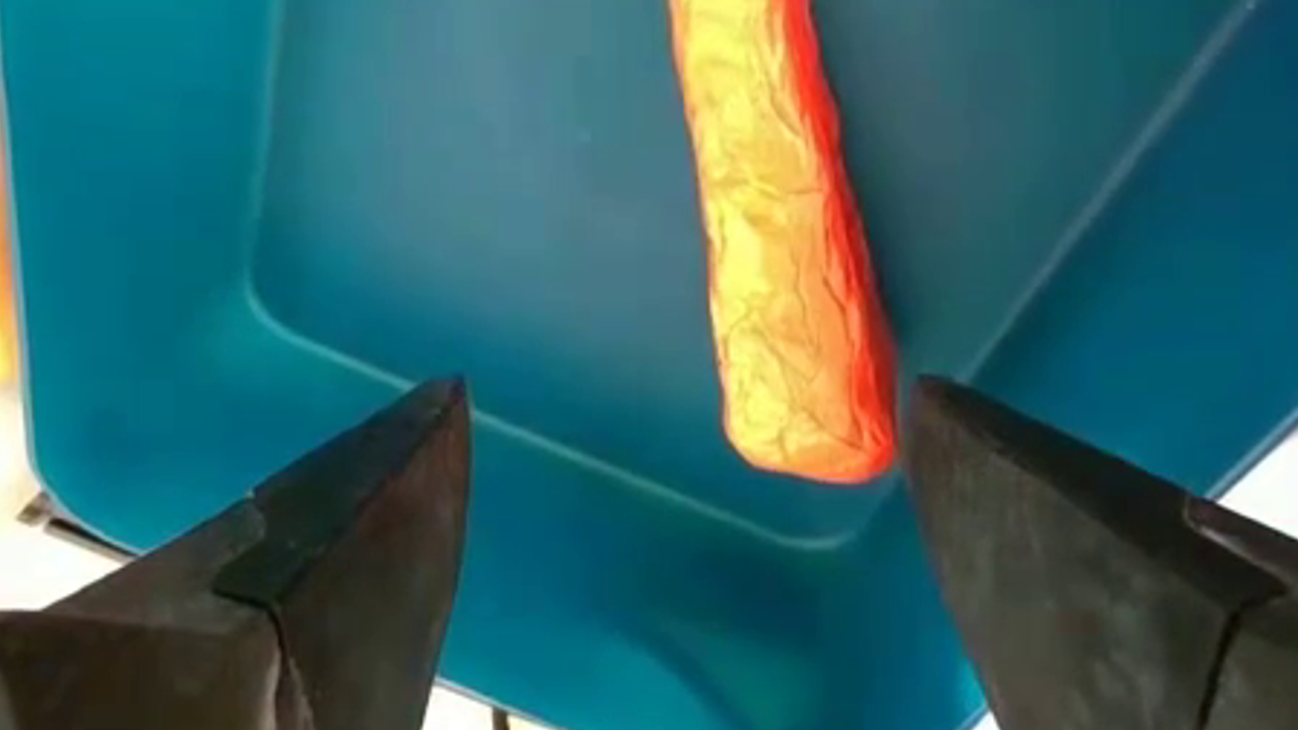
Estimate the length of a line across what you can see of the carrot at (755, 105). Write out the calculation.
True span ~ 2.7 cm
Opposite edges: (687, 115), (833, 95)
Apparent span = sqrt((833 - 687)**2 + (115 - 95)**2) = 147 px
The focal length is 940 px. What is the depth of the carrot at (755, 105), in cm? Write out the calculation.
Distance = focal length * true span / apparent span = 940 * 2.7 / 147 = 17.3 cm
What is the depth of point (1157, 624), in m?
0.064
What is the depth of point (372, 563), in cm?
7.4
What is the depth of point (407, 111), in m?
0.206
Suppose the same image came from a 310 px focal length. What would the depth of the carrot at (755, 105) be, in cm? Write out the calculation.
Distance = focal length * true span / apparent span = 310 * 2.7 / 147 = 5.7 cm
